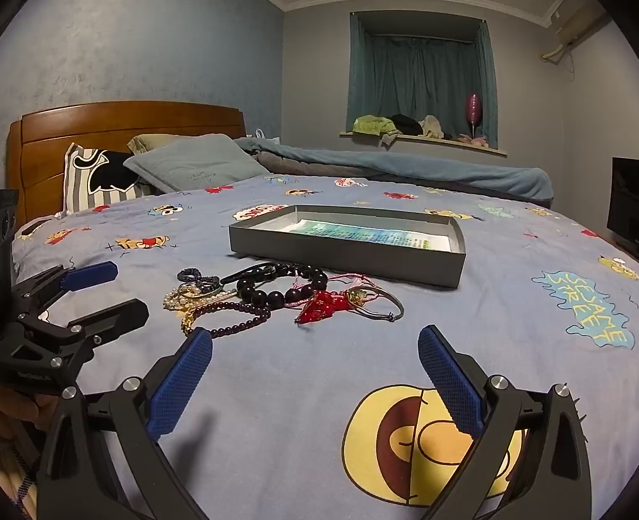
the spot at <494, 369> or the spot at <399, 52> farther away: The spot at <399, 52>.
closer one (the spot at <228, 68>, the spot at <291, 41>): The spot at <228, 68>.
d_depth(the spot at <473, 202>, the spot at <510, 299>): 58 cm.
the spot at <194, 250> depth value: 36 cm.
distance from the spot at <494, 369> to the spot at <473, 202>: 83 cm.
